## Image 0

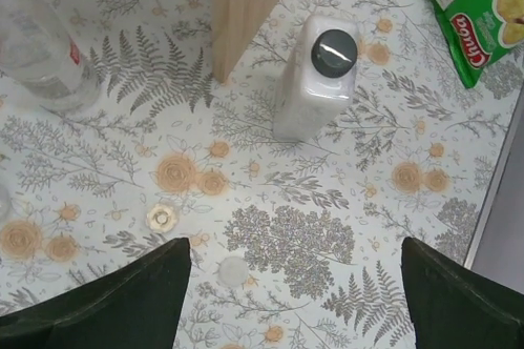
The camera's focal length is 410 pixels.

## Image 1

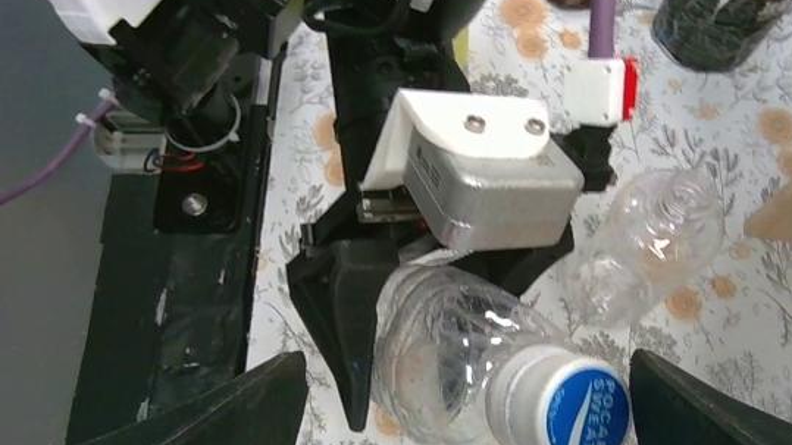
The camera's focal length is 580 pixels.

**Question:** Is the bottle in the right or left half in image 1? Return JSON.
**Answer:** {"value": "right"}

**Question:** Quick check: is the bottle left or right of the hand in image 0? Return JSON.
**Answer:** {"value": "left"}

